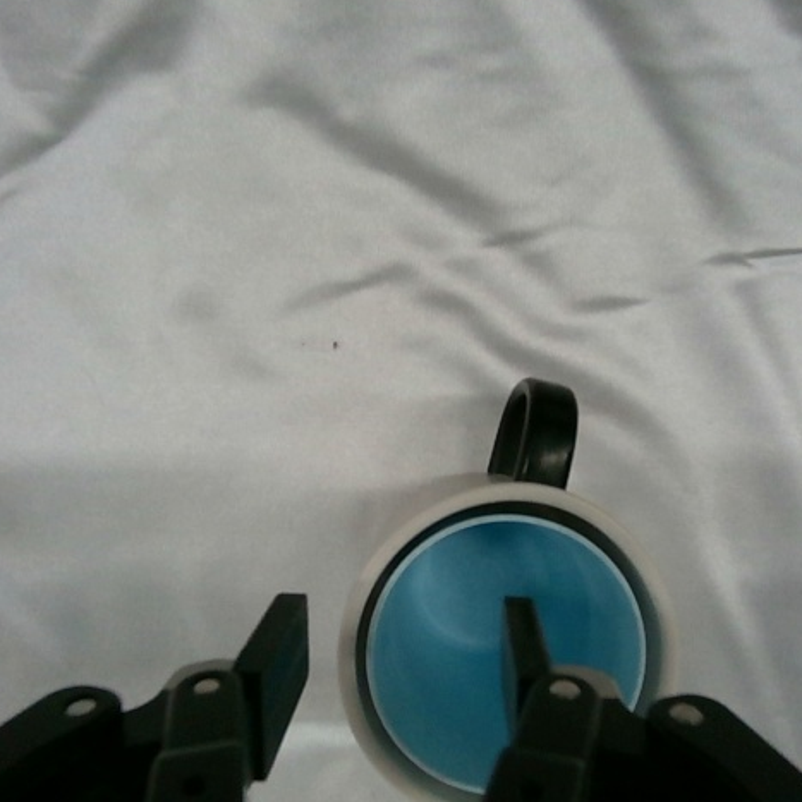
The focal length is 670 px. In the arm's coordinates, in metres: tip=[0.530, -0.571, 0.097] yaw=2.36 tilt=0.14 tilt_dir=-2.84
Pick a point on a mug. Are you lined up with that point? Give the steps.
Mug: at (426, 682)
Where the gripper would land: (402, 610)
Offset right in the picture ≈ 0.006 m
Offset up in the picture ≈ -0.023 m
Picture right, in the arm's axes = (cos(yaw), sin(yaw)) = (cos(2.36), sin(2.36)) = (-0.710, 0.704)
Picture up, in the arm's axes = (-sin(yaw), cos(yaw)) = (-0.704, -0.710)
Move = offset right × picture right + offset up × picture up = 0.006 × (-0.710, 0.704) + (-0.023) × (-0.704, -0.710) = (0.012, 0.021) m
New position = tip + move = (0.530, -0.571) + (0.012, 0.021) = (0.542, -0.550) m
Distance to move = √(0.012² + 0.021²) = 0.024 m
Lined up (within 0.02 m)? 0.024 ≥ 0.02, so no
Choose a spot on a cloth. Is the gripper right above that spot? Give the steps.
Cloth: at (243, 243)
Where the gripper would land: (402, 610)
Offset right in the picture ≈ -0.061 m
Offset up in the picture ≈ 0.128 m
Picture right, in the arm's axes = (cos(yaw), sin(yaw)) = (cos(2.36), sin(2.36)) = (-0.710, 0.704)
Picture up, in the arm's axes = (-sin(yaw), cos(yaw)) = (-0.704, -0.710)
Move = offset right × picture right + offset up × picture up = -0.061 × (-0.710, 0.704) + 0.128 × (-0.704, -0.710) = (-0.047, -0.134) m
New position = tip + move = (0.530, -0.571) + (-0.047, -0.134) = (0.483, -0.705) m
Distance to move = √((-0.047)² + (-0.134)²) = 0.142 m
Lined up (within 0.02 m)? 0.142 ≥ 0.02, so no
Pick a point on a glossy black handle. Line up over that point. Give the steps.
Glossy black handle: at (536, 431)
Where the gripper would land: (402, 610)
Offset right in the picture ≈ 0.041 m
Offset up in the picture ≈ 0.052 m
Picture right, in the arm's axes = (cos(yaw), sin(yaw)) = (cos(2.36), sin(2.36)) = (-0.710, 0.704)
Picture up, in the arm's axes = (-sin(yaw), cos(yaw)) = (-0.704, -0.710)
Move = offset right × picture right + offset up × picture up = 0.041 × (-0.710, 0.704) + 0.052 × (-0.704, -0.710) = (-0.066, -0.008) m
New position = tip + move = (0.530, -0.571) + (-0.066, -0.008) = (0.464, -0.579) m
Distance to move = √((-0.066)² + (-0.008)²) = 0.066 m
Lined up before the move (within 0.02 m)? 0.066 ≥ 0.02, so no
